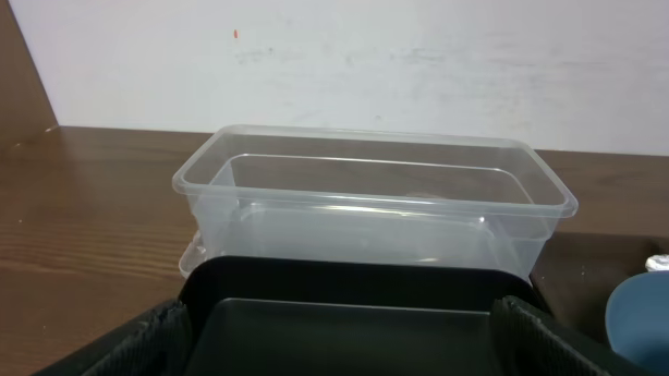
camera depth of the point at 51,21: 21.9 in
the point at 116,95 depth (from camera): 23.9 in
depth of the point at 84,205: 17.0 in
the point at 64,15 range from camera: 21.6 in
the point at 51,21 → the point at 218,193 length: 20.5 in
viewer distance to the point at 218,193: 10.9 in
